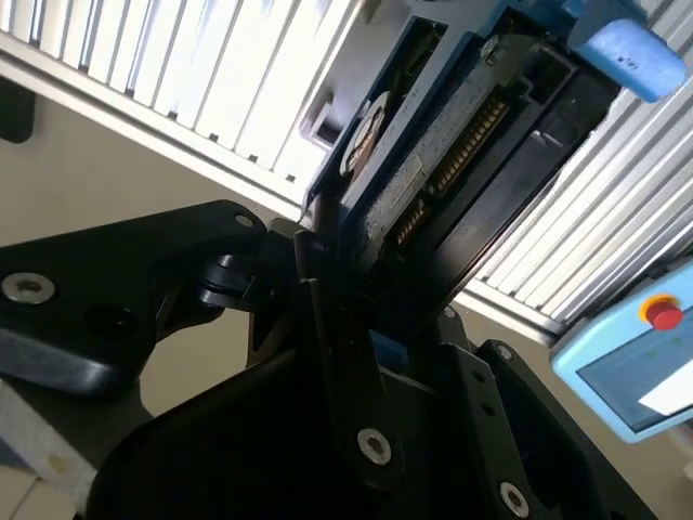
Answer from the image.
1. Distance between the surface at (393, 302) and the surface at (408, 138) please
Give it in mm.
49 mm.
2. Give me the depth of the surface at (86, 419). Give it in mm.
61 mm.
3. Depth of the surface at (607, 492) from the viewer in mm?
84 mm.
